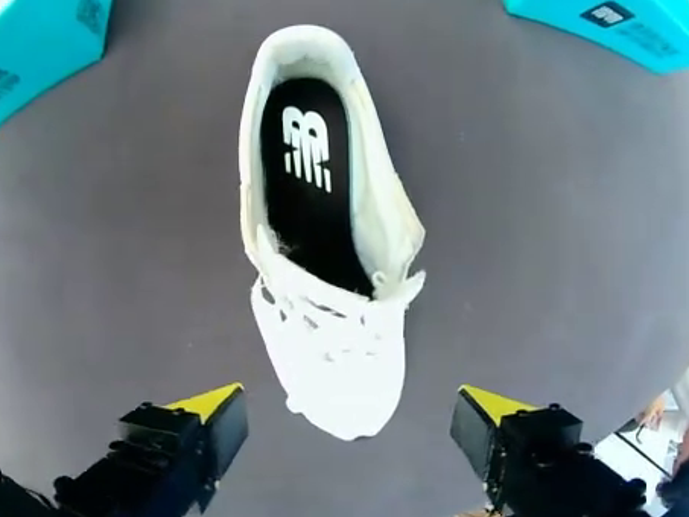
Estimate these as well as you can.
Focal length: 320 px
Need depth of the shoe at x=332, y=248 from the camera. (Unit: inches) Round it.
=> Roughly 9 in from the viewpoint.
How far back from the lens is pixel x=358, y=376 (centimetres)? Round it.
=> It's about 19 cm away.
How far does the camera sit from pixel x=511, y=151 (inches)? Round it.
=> About 10 in from the camera.
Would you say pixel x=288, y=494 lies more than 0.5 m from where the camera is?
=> no
